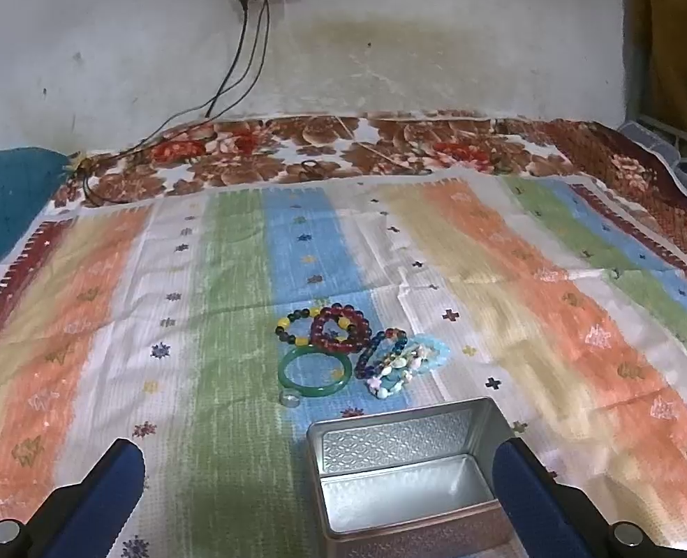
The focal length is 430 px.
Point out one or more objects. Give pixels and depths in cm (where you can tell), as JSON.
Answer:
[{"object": "floral blanket", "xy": [382, 141], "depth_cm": 102.1}, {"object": "green bangle", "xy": [315, 374]}, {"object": "dark red beaded bracelet", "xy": [341, 326]}, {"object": "striped cloth", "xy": [102, 353], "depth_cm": 42.4}]

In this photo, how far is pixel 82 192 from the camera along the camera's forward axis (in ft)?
2.781

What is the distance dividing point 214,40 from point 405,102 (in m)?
0.528

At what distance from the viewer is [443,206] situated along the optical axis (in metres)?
0.792

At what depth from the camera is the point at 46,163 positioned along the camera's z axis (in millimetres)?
838

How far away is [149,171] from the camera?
91.8cm

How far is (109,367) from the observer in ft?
1.333

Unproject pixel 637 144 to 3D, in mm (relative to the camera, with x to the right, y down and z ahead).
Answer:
(928, -449, 1078)

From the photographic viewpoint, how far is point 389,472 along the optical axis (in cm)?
31.6

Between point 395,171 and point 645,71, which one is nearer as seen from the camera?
point 395,171

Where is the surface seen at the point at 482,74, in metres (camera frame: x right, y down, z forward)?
(0.399, -0.591, 1.090)

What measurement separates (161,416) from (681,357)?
0.613 metres

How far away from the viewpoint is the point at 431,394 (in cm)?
39.4

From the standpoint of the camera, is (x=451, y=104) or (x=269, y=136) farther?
(x=451, y=104)

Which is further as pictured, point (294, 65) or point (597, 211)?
point (294, 65)

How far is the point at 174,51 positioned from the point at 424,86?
66.4cm

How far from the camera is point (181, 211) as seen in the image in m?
0.754

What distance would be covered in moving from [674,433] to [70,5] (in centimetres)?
143.4
